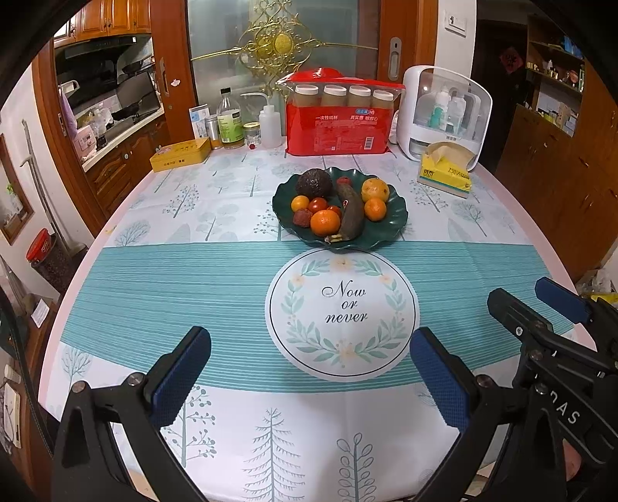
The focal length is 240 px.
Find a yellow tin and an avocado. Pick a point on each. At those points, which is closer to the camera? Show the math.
Yellow tin: at (180, 154), depth: about 56.2 cm
Avocado: at (314, 183), depth: about 39.1 cm
Comparison: 39.1 < 56.2
Answer: avocado
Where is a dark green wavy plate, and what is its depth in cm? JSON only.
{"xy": [394, 228], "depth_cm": 37.0}
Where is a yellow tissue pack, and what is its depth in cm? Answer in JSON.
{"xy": [446, 172], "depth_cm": 45.4}
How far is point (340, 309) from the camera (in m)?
0.294
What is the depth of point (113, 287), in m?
0.308
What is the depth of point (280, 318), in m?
0.285
